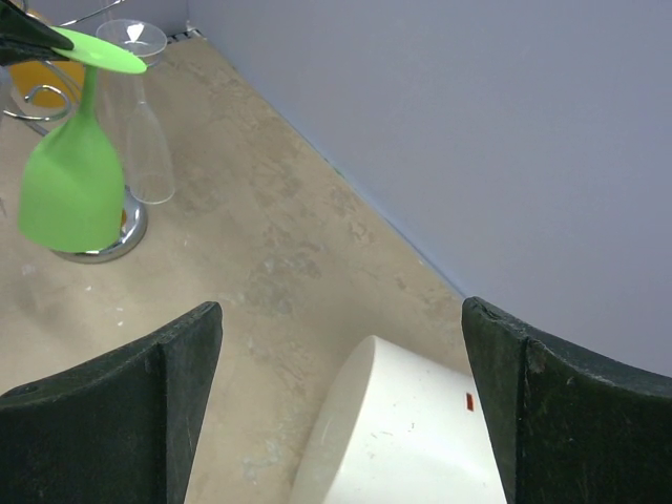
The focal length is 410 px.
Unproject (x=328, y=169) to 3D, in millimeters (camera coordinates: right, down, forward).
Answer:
(-30, -177, 832)

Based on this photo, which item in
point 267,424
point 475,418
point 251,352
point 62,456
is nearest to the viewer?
point 62,456

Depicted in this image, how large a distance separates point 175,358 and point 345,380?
41.5 cm

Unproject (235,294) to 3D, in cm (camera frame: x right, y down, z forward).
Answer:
(-17.0, 5.9, 65.3)

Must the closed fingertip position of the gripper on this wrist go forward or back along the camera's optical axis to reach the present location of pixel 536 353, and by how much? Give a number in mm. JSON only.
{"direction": "back", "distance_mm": 57}

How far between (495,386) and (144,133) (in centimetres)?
47.6

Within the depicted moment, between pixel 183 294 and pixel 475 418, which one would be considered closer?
pixel 475 418

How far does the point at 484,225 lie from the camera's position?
0.683 meters

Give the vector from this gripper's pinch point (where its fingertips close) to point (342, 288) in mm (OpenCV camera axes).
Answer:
(1, 37, 564)

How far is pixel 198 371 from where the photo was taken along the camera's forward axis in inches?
4.93

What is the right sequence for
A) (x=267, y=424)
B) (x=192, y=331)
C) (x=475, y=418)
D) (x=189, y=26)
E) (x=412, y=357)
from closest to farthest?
(x=192, y=331) < (x=475, y=418) < (x=412, y=357) < (x=267, y=424) < (x=189, y=26)

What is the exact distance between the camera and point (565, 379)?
80 mm

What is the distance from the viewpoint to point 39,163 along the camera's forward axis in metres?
0.333

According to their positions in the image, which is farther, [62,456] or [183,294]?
[183,294]

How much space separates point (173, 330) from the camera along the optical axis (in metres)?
0.113

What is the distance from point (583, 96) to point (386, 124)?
30.8cm

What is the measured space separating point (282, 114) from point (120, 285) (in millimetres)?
478

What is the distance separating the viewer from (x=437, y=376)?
0.431 m

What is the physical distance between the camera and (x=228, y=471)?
0.535 m

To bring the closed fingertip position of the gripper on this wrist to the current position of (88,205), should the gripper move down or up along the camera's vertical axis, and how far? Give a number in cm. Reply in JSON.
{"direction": "up", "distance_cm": 6.1}

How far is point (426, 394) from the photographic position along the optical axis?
0.404 m

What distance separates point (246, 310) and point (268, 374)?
0.346ft

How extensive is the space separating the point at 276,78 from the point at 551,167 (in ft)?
1.824

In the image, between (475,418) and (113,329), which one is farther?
(113,329)

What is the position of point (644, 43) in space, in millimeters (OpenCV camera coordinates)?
(318, -226, 430)

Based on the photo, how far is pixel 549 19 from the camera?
1.556ft

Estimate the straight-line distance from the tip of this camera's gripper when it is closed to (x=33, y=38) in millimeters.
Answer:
276
